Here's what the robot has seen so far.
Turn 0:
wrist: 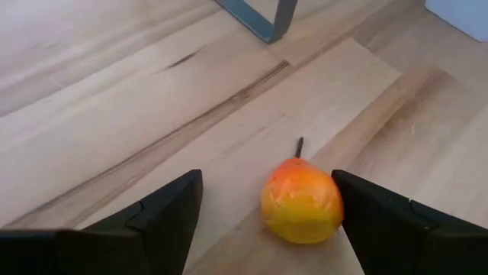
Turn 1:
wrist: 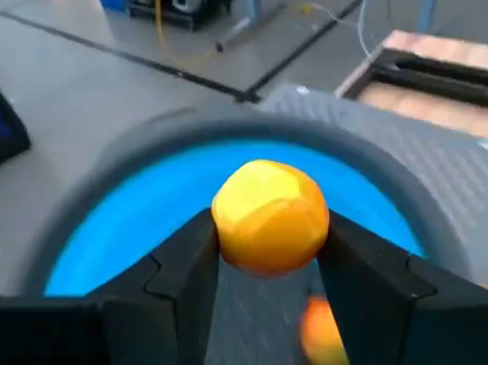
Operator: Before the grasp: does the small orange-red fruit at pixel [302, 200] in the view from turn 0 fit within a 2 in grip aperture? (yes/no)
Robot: yes
